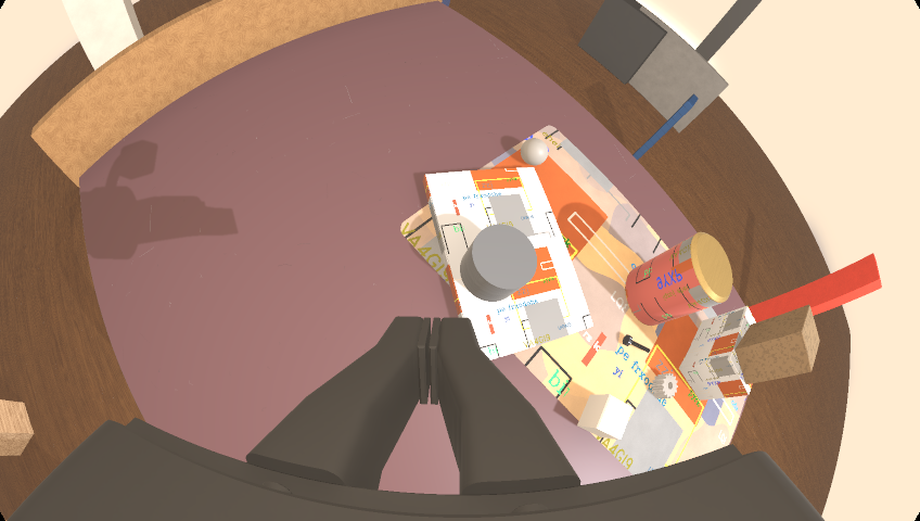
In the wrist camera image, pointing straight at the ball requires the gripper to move up.
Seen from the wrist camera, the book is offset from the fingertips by 0.082 m to the right.
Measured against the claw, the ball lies right.
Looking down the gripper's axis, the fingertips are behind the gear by 0.158 m.
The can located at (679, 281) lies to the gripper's right.
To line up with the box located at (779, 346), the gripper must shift right.
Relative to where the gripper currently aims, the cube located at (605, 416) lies 0.140 m to the right and 0.146 m down.
